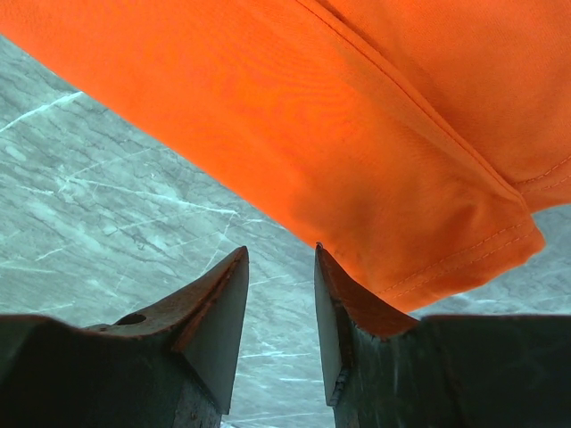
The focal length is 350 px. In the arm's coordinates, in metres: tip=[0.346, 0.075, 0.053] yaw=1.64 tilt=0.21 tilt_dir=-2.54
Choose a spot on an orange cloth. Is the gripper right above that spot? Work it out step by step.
Orange cloth: pixel (397, 129)
Spot straight below the gripper: (291, 201)
Gap right in the image ≈ 0.045 m
Gap up in the image ≈ 0.043 m
Image right, in the arm's axes = (cos(yaw), sin(yaw)) = (cos(1.64), sin(1.64)) = (-0.069, 0.998)
Image up, in the arm's axes = (-sin(yaw), cos(yaw)) = (-0.998, -0.069)
Move = gap right × image right + gap up × image up = 0.045 × (-0.069, 0.998) + 0.043 × (-0.998, -0.069) = (-0.046, 0.042) m
Goal = tip + move = (0.346, 0.075) + (-0.046, 0.042) = (0.300, 0.117) m
Distance to move = √((-0.046)² + 0.042²) = 0.062 m
Lined up (within 0.02 m)? 0.062 ≥ 0.02, so no
